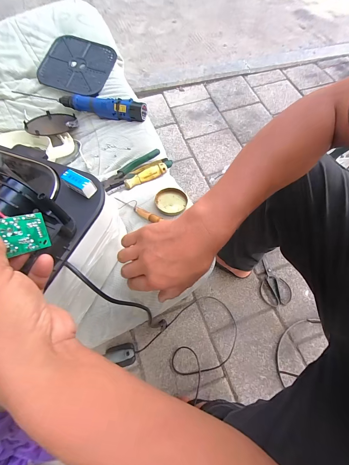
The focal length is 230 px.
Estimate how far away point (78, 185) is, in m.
0.324
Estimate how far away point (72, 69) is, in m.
0.737
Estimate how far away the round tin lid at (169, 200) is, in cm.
47.2
